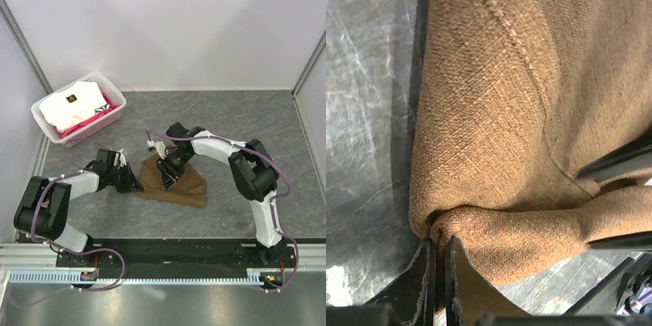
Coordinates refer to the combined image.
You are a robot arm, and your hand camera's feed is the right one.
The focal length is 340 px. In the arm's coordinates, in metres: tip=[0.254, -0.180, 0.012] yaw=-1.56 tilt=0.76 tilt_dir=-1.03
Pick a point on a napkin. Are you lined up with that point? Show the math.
Napkin: pixel (527, 124)
Going straight down, the gripper lands at: (428, 237)
Offset right in the image ~ 0.046 m
Offset up in the image ~ 0.046 m
Image right, in the arm's axes = (cos(yaw), sin(yaw)) = (cos(-1.56), sin(-1.56)) = (0.011, -1.000)
Image up, in the arm's axes = (-sin(yaw), cos(yaw)) = (1.000, 0.011)
Move = offset right * image right + offset up * image up = 0.046 * (0.011, -1.000) + 0.046 * (1.000, 0.011) = (0.047, -0.045) m
New position = tip + move = (0.254, -0.180) + (0.047, -0.045) = (0.301, -0.225) m
Distance to move = sqrt(0.047**2 + (-0.045)**2) = 0.065 m
Lined up (within 0.02 m)? 0.065 >= 0.02, so no
